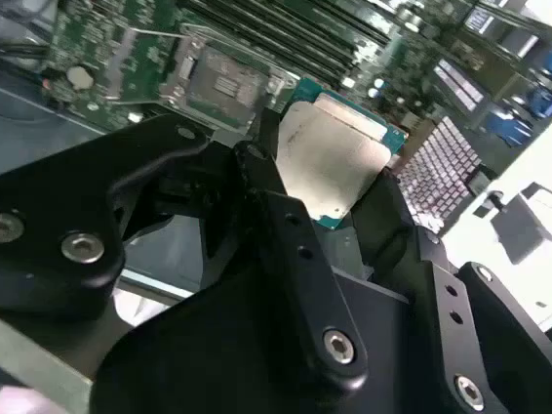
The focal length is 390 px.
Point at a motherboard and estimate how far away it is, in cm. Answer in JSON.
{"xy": [209, 33], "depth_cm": 31.1}
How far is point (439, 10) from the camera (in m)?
0.300
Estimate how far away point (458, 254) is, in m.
0.234
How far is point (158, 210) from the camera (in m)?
0.102
